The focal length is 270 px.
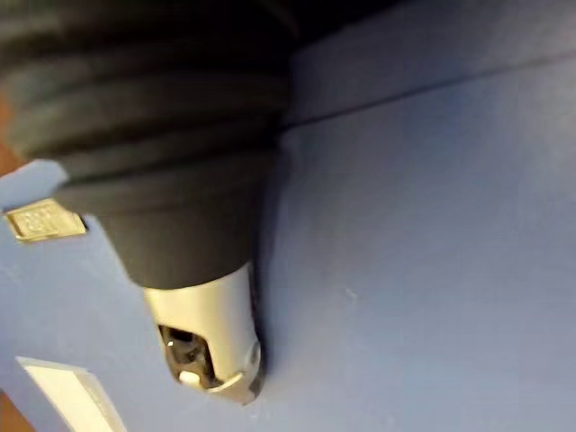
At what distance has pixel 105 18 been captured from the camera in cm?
7.3

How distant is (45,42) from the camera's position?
7.7 cm

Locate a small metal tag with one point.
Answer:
(42, 221)

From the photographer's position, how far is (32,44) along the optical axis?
0.08m

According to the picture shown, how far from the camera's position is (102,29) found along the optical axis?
0.07 metres
